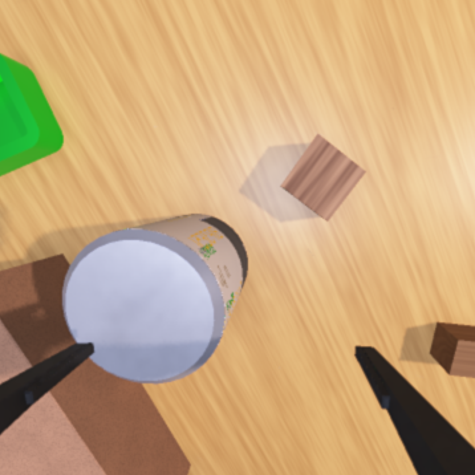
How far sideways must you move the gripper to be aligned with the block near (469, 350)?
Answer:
6.1 in to the right
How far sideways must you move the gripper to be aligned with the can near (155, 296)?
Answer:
1.3 in to the left
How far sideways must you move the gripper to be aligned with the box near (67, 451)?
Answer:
4.3 in to the left
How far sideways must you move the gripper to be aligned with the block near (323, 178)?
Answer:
1.9 in to the right
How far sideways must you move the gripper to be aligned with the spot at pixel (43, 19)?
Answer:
5.3 in to the left
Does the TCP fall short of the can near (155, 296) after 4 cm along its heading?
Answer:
Nope
